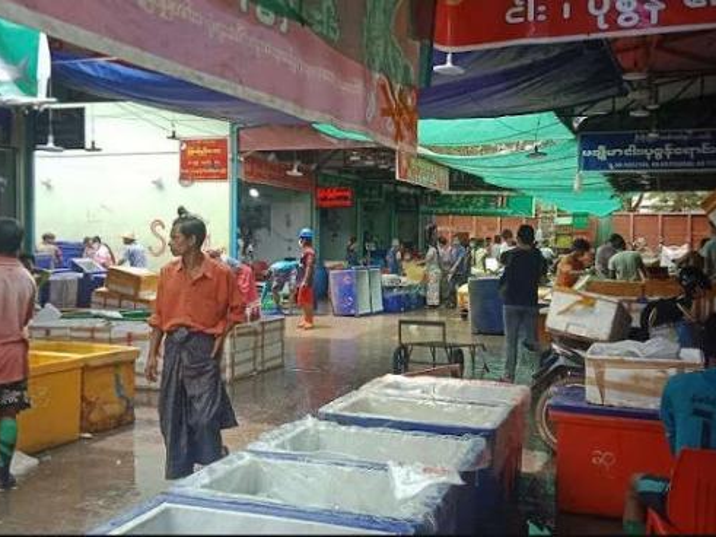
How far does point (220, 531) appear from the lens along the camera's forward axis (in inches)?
49.0

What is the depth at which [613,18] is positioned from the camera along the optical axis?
13.1 feet

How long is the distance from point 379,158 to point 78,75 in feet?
45.7

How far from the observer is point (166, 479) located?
4972 millimetres

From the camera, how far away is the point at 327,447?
3540 mm

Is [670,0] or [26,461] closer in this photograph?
[670,0]

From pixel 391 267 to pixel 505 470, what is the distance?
19083 mm

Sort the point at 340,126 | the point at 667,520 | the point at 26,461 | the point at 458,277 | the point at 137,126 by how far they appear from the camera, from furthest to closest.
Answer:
the point at 458,277
the point at 137,126
the point at 26,461
the point at 340,126
the point at 667,520

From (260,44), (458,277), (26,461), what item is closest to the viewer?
(260,44)

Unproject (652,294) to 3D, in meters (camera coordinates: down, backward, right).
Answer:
(0.29, -8.71, 3.32)

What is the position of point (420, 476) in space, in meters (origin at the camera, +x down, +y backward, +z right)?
(0.72, -2.71, 0.22)

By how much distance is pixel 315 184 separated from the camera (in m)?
22.4

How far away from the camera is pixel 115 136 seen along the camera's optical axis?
680 inches

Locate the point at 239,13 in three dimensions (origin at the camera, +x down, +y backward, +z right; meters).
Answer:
(-0.94, -2.92, -0.44)

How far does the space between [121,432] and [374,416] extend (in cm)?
365

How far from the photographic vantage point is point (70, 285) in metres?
15.1

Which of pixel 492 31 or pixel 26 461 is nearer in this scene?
pixel 492 31

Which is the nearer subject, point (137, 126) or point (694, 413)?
point (694, 413)

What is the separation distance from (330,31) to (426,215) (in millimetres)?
29211

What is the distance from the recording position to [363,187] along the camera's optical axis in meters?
26.5

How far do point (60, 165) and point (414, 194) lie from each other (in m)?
15.7

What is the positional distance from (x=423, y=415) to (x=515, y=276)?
4.22 meters

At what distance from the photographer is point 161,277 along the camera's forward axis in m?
4.96
